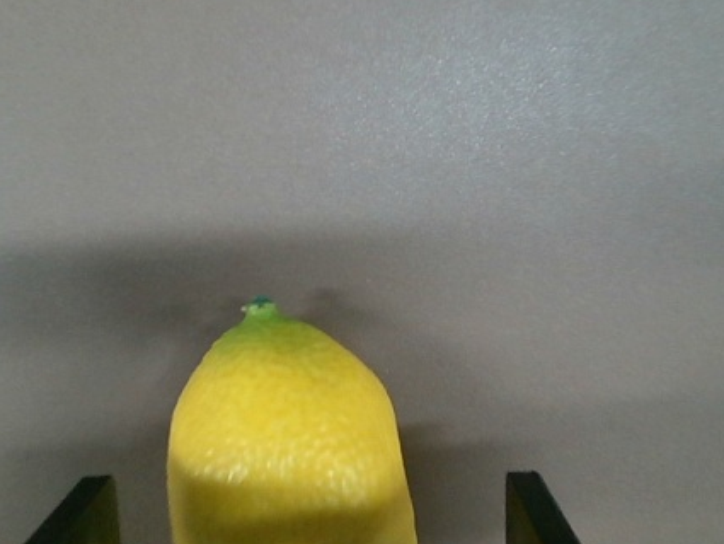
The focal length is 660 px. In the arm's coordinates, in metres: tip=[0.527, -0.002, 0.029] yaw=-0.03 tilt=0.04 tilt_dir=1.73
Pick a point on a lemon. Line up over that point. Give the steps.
Lemon: pixel (293, 538)
Where the gripper would land: (313, 483)
Error right in the image ≈ -0.003 m
Error up in the image ≈ 0.000 m
Image right, in the arm's axes = (cos(yaw), sin(yaw)) = (cos(-0.03), sin(-0.03)) = (1.000, -0.030)
Image up, in the arm's axes = (-sin(yaw), cos(yaw)) = (0.030, 1.000)
Move = error right × image right + error up × image up = -0.003 × (1.000, -0.030) + 0.000 × (0.030, 1.000) = (-0.003, 0.000) m
Target = tip + move = (0.527, -0.002) + (-0.003, 0.000) = (0.524, -0.002) m
Distance to move = √((-0.003)² + 0.000²) = 0.003 m
Lined up to begin with (within 0.02 m)? 0.003 < 0.02, so yes
